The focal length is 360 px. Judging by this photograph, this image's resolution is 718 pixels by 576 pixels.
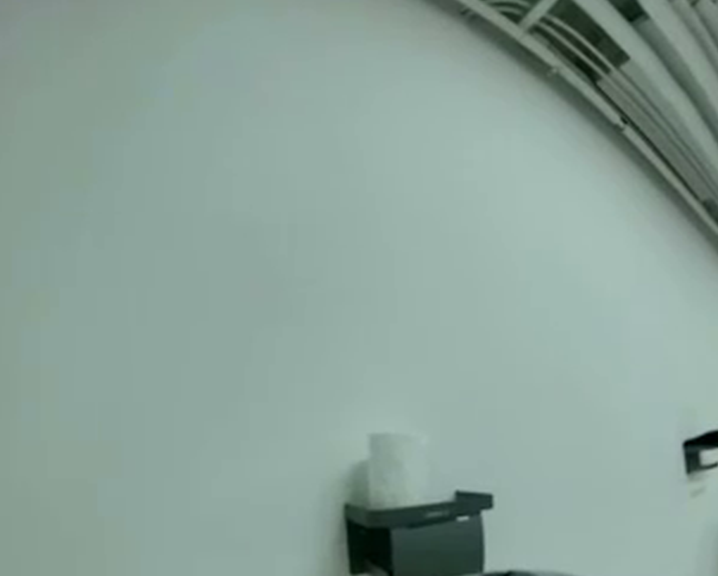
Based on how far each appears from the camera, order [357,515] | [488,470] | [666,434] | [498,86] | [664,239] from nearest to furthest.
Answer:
[357,515], [488,470], [666,434], [498,86], [664,239]

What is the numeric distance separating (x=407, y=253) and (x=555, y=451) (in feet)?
1.790

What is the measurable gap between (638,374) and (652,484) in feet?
1.236

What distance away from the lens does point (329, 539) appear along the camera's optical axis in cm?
44.9

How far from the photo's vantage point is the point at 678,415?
0.939 m

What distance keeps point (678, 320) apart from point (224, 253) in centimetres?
170.6

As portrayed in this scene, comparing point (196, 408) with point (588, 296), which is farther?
point (588, 296)

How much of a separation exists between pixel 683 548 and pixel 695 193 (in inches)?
87.19

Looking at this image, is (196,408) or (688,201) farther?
(688,201)

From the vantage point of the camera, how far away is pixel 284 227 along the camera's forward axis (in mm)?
648

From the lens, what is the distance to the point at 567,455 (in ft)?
2.184

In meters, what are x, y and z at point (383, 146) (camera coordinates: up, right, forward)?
(0.312, 0.043, 0.824)

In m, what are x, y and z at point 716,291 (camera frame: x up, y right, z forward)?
(0.154, 2.270, 1.638)

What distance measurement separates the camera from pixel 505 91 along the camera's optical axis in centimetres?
118.7

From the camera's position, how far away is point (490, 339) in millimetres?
717

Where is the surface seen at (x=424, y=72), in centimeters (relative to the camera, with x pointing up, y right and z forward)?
(62.4, 14.8, 102.2)

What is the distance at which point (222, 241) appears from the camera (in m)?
0.598

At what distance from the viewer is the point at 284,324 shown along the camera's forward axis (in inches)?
22.63

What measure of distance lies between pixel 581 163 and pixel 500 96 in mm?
417

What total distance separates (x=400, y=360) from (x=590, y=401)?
1.856 ft

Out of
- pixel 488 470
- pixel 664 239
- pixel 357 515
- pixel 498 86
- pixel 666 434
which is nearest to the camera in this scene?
pixel 357 515

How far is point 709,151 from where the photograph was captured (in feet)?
4.595
